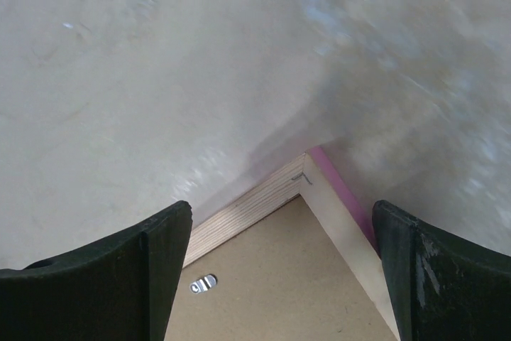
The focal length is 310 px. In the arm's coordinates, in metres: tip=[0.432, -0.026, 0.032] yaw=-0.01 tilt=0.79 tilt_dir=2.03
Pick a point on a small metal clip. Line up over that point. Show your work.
Small metal clip: at (206, 282)
Spot straight below the gripper: (292, 200)
Gap right in the picture: about -0.054 m
Gap up in the picture: about -0.059 m
Picture right, in the arm's axes = (cos(yaw), sin(yaw)) = (cos(-0.01), sin(-0.01)) = (1.000, -0.010)
Picture up, in the arm's axes = (-sin(yaw), cos(yaw)) = (0.010, 1.000)
Move = gap right * picture right + gap up * picture up = -0.054 * (1.000, -0.010) + (-0.059) * (0.010, 1.000) = (-0.055, -0.058) m
New position = tip + move = (0.432, -0.026) + (-0.055, -0.058) = (0.377, -0.084) m
Length of the move = sqrt((-0.055)^2 + (-0.058)^2) = 0.080 m
Lined up before the move (within 0.02 m)? 0.080 >= 0.02, so no
